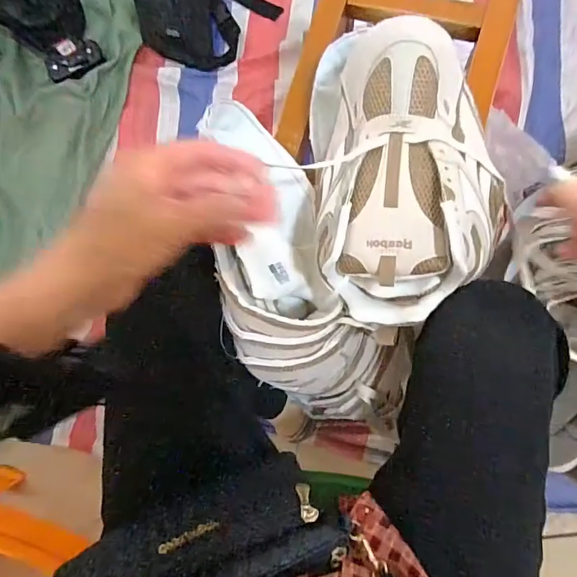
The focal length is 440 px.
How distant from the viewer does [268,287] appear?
40.7 cm

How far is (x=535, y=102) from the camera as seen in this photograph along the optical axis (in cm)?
75.3

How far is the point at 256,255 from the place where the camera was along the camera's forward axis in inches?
16.28

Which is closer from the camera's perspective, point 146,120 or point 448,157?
point 448,157

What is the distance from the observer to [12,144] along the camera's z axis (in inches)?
32.82

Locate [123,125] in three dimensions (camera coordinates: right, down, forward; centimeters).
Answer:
(-32.0, -31.8, 85.3)

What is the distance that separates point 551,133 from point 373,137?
576 mm

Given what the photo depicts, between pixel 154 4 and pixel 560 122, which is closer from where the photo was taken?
pixel 560 122

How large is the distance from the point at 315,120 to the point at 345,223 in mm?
173

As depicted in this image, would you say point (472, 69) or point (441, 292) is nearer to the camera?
point (441, 292)

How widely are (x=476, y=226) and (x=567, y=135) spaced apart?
0.581m

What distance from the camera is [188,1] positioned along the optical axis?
84.7cm

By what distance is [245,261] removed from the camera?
39.9 centimetres

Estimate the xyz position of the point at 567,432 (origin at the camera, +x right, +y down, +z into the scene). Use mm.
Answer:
(400, 205, 621)

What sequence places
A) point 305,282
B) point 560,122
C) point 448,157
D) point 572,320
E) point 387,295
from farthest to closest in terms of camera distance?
point 560,122 > point 572,320 > point 305,282 > point 387,295 > point 448,157

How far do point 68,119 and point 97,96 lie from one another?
7.0 cm

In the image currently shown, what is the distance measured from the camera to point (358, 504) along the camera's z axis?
0.370 meters

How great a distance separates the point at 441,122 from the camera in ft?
1.096

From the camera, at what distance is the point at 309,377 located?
417 mm

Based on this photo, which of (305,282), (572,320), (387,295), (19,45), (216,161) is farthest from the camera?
(19,45)

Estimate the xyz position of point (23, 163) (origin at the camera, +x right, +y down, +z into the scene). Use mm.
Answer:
(-496, -236, 833)

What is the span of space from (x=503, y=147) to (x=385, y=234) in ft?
1.196

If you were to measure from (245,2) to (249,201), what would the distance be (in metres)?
0.759
